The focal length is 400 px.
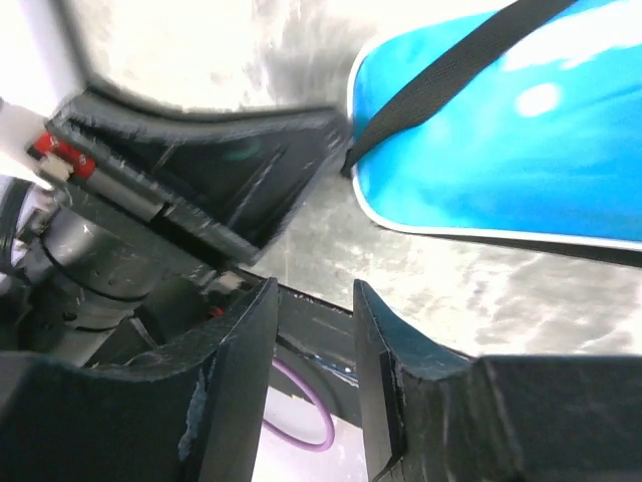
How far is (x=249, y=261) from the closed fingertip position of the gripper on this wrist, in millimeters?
54

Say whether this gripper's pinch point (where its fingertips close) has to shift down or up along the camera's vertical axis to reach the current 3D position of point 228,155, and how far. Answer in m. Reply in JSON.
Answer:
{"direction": "up", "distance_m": 0.056}

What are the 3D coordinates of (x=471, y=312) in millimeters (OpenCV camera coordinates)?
(92, 47, 252)

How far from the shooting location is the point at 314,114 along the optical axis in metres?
0.192

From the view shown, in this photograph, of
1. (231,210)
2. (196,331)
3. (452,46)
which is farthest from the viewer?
(231,210)

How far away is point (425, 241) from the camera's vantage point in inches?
9.83

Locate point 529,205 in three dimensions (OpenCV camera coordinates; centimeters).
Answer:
(8.6, -1.4, 16.7)

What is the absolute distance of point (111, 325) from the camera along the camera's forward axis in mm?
197

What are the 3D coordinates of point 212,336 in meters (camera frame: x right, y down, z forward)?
(-0.027, 0.022, 0.089)

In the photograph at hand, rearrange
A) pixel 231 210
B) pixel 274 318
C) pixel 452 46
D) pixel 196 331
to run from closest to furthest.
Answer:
pixel 196 331 → pixel 274 318 → pixel 452 46 → pixel 231 210

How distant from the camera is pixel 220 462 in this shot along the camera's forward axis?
7.7 centimetres

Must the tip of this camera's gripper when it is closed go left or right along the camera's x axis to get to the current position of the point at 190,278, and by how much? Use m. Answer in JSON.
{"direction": "left", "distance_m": 0.058}

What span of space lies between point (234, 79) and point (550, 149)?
214mm

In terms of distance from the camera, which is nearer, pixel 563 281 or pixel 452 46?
pixel 452 46

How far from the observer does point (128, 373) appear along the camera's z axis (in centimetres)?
6.3

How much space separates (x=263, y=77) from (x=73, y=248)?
0.531ft

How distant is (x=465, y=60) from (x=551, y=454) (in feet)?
0.546

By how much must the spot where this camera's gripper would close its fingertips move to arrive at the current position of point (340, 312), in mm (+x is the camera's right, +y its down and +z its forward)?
(15, 40, 163)

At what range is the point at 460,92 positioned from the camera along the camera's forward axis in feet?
0.547

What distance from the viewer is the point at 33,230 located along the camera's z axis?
188mm

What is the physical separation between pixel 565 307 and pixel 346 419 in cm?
21.9

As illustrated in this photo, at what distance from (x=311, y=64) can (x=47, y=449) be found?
24.4cm

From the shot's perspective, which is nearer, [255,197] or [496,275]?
[255,197]

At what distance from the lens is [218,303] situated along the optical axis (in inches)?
14.91

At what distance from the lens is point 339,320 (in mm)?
315

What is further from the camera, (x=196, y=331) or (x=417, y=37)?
(x=417, y=37)
